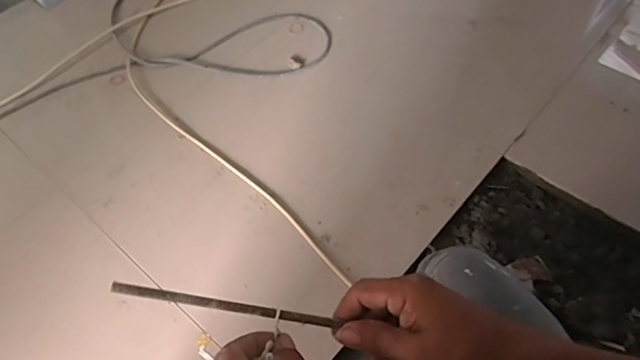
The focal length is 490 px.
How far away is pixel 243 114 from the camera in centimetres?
100.3

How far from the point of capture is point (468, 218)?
88.0 cm

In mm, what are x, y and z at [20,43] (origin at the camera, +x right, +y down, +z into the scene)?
(-703, -321, 1157)

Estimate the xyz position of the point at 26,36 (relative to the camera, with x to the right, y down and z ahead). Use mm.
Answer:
(-697, -340, 1170)

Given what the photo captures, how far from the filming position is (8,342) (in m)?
0.750

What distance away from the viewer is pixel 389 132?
100.6cm

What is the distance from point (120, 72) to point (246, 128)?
1.094ft

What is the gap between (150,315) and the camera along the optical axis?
2.563 feet

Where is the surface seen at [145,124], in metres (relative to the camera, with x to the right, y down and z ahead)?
(-0.352, -0.113, 0.998)

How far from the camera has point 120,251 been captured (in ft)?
2.768

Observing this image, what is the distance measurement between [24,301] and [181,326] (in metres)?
0.262

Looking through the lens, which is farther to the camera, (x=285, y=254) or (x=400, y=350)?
(x=285, y=254)

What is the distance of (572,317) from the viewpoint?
75.4cm

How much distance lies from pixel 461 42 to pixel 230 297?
2.512 ft

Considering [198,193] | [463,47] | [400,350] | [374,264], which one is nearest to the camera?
[400,350]

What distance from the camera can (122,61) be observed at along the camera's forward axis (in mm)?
1094

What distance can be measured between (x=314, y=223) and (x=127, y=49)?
619 mm

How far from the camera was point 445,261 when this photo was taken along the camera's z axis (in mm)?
599

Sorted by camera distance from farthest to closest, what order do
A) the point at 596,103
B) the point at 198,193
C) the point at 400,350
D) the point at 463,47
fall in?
the point at 463,47 > the point at 596,103 > the point at 198,193 > the point at 400,350

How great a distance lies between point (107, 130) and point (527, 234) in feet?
2.716

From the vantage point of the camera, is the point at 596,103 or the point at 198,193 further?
the point at 596,103

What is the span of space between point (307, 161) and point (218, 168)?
0.168 meters
